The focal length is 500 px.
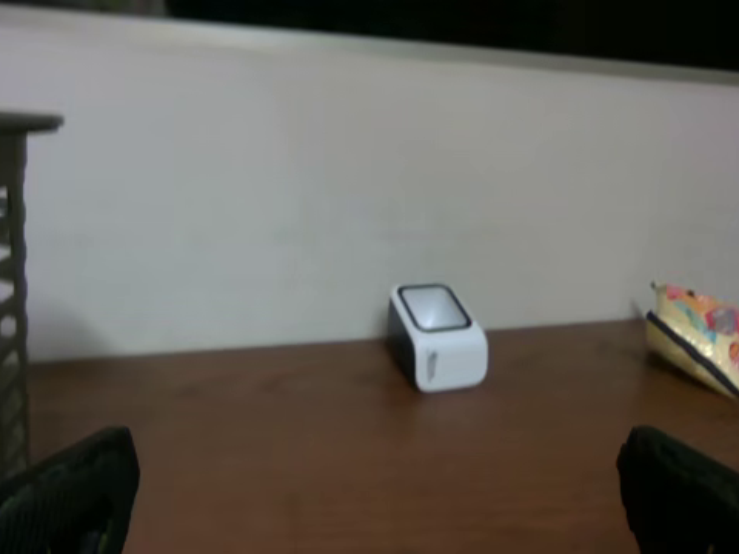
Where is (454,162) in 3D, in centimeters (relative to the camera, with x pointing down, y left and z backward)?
(-14.6, -10.9, -63.6)

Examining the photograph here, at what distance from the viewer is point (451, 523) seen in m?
0.375

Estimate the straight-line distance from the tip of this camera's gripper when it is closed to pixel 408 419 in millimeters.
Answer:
424

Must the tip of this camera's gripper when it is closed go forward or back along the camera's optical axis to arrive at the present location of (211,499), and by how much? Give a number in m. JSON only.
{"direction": "forward", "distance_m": 0.290}

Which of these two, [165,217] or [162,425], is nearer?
[162,425]

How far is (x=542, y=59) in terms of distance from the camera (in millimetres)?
638

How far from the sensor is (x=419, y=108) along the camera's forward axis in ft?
1.986

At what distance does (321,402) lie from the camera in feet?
1.722

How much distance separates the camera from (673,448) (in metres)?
0.080

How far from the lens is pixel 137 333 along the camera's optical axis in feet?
1.959

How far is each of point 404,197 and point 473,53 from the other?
19.4 cm

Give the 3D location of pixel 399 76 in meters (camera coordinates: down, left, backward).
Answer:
(-0.237, -0.035, -0.589)

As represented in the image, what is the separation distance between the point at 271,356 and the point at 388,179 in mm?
262

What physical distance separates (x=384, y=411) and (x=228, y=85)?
38.7 cm

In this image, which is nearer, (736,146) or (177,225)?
(177,225)

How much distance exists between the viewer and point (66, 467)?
0.248ft

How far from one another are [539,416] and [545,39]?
51.3 cm

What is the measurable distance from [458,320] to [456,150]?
8.66 inches

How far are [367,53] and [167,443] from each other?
46.2cm

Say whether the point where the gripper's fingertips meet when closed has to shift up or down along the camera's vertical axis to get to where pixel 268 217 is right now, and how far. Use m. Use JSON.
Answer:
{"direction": "up", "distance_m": 0.104}

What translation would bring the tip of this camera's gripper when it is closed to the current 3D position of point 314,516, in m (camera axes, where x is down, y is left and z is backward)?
(0.147, 0.041, -0.281)

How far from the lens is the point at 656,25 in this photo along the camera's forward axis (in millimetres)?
730

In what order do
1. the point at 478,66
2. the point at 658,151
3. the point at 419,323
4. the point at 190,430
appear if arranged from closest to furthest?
the point at 190,430 < the point at 419,323 < the point at 478,66 < the point at 658,151

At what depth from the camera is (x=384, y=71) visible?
0.583 m

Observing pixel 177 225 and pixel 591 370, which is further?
pixel 591 370

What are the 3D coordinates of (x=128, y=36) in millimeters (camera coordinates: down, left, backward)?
(-245, 245, -507)

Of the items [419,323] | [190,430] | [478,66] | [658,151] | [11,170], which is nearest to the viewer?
[11,170]
